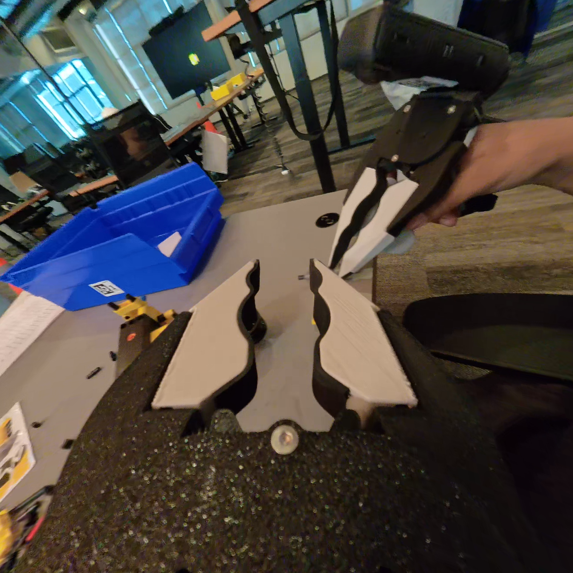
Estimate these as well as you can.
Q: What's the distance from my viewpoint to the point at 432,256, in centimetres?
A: About 113.8 centimetres
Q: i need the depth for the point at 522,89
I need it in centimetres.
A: About 187.7 centimetres
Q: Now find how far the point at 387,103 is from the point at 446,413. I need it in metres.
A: About 3.653 metres
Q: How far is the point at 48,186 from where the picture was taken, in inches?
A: About 117.5 inches
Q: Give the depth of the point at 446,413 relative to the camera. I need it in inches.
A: About 2.4 inches
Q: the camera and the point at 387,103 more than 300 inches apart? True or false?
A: False
